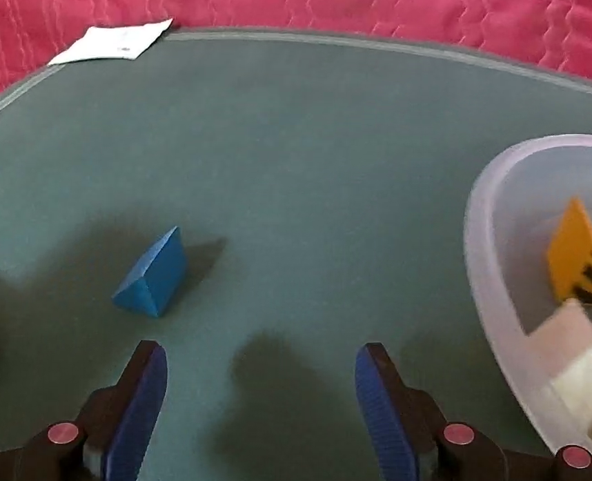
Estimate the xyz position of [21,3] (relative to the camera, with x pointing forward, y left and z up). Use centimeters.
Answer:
(51.7, 44.8, 39.9)

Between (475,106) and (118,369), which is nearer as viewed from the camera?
(118,369)

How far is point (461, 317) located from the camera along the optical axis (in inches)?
6.54

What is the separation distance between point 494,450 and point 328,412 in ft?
0.244

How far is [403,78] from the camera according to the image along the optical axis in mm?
339

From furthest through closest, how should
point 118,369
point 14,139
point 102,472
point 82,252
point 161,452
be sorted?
point 14,139, point 82,252, point 118,369, point 161,452, point 102,472

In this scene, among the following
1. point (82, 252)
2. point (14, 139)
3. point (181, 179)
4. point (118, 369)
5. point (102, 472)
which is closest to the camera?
point (102, 472)

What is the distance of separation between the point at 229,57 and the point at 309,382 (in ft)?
1.113

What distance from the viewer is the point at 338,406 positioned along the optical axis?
0.141 meters

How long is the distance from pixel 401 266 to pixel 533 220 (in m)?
0.077

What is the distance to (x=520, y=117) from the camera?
292 mm

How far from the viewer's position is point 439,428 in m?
0.083

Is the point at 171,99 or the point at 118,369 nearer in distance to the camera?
the point at 118,369

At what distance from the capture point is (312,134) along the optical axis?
0.895ft

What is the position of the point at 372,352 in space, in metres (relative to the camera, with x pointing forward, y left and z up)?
(0.113, -0.021, -0.031)

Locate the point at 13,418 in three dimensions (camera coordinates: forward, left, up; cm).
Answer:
(13.2, 11.1, -7.2)

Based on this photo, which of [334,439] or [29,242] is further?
[29,242]

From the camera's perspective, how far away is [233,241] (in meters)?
0.202

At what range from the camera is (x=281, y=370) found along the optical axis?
152 millimetres

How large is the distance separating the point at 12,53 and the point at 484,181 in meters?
0.782

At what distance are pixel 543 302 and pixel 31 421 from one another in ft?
0.719

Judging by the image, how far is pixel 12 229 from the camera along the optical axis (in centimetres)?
21.5

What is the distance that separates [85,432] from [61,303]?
0.122 metres
